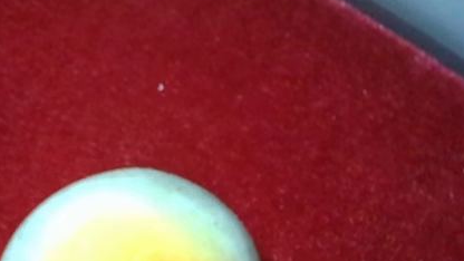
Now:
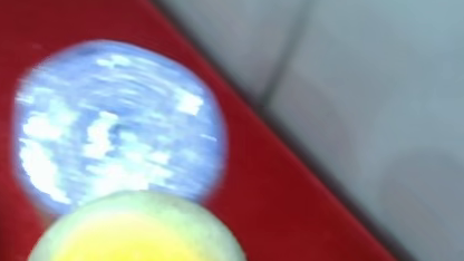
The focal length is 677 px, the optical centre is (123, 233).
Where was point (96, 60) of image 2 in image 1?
out of view
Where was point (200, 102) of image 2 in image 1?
out of view
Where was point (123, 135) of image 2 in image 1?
out of view
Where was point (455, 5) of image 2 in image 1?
out of view
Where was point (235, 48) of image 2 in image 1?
out of view
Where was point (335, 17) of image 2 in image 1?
out of view
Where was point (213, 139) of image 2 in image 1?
out of view
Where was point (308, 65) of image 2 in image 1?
out of view
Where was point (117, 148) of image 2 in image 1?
out of view
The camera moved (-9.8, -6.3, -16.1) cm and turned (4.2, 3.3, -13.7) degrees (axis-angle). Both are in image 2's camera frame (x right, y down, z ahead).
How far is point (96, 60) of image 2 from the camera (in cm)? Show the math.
In image 1: out of view, so can't triangulate
Depth: about 21.2 cm
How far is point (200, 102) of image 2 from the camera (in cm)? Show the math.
In image 1: out of view, so can't triangulate
Depth: about 21.4 cm
